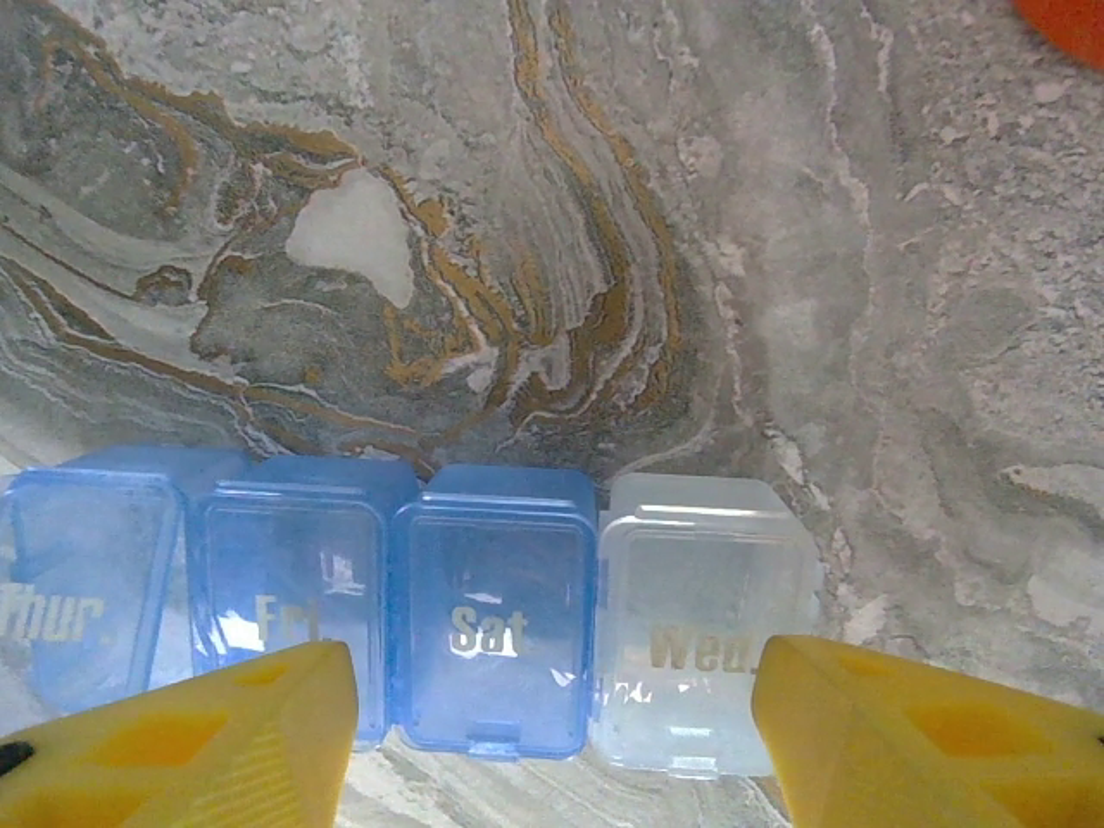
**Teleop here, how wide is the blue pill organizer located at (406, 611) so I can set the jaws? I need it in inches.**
Roughly 1.1 in.

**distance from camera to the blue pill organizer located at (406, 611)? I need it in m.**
Roughly 0.094 m.

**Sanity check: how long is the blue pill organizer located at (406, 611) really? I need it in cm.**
It comes to about 4.2 cm.

